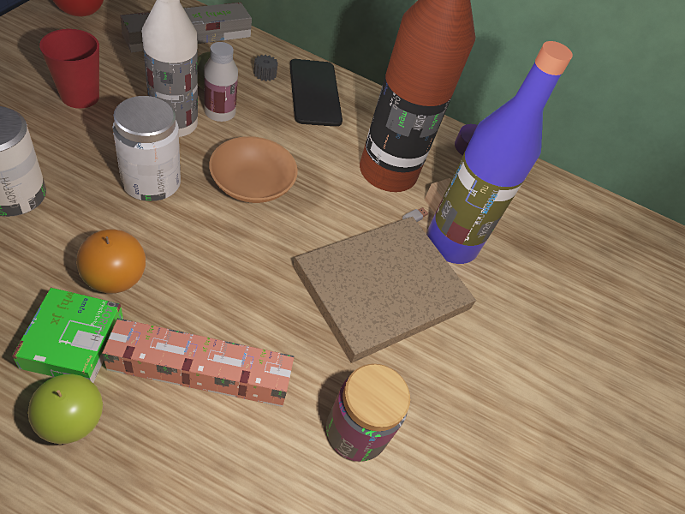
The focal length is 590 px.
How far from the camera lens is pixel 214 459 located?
0.577 metres

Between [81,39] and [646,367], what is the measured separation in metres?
0.851

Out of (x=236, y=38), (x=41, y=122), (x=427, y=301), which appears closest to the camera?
(x=427, y=301)

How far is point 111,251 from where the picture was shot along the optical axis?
0.619 m

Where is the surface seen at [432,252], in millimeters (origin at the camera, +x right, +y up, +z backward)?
(116, 6, -757)

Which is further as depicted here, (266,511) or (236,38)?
(236,38)

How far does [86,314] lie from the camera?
0.608m

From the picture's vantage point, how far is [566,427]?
670 mm

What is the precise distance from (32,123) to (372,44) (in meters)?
0.709

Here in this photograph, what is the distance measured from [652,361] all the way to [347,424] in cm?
43.9

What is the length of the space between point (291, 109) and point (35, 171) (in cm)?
37.7

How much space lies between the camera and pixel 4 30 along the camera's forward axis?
88.7cm

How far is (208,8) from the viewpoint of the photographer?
0.955m

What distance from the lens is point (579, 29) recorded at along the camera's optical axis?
104.2 cm

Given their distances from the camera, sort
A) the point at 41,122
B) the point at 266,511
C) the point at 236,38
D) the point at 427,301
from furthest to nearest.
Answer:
the point at 236,38, the point at 41,122, the point at 427,301, the point at 266,511

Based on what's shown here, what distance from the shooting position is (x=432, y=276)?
2.407 ft

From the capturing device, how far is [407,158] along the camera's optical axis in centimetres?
78.7

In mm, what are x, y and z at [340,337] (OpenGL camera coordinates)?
(-2, -91, -669)

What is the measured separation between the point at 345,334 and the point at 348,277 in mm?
79

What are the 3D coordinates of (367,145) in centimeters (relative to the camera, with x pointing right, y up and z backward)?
(3.5, 15.4, -81.4)

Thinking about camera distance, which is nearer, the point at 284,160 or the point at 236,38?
the point at 284,160

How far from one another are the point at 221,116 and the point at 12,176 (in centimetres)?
29.8
